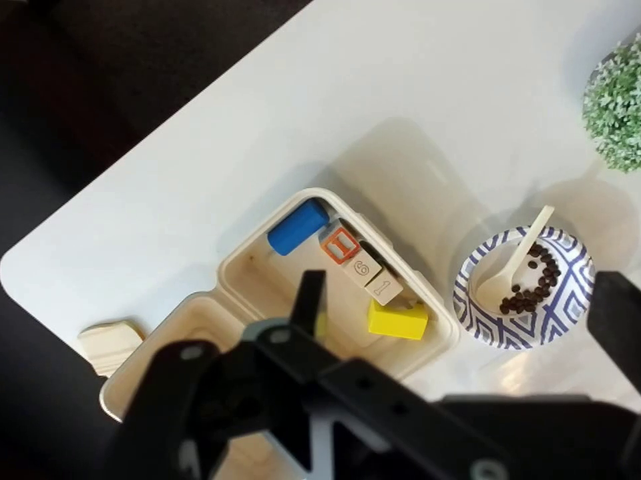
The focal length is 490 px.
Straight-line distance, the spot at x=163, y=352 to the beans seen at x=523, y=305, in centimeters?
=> 51.3 centimeters
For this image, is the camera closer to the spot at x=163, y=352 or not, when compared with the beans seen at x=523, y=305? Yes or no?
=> yes
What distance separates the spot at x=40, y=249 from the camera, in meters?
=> 0.556 meters
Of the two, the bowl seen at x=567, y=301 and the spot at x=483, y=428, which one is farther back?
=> the bowl seen at x=567, y=301
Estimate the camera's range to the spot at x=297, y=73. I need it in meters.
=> 0.465 meters
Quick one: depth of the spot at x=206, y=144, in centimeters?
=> 49.8 centimeters
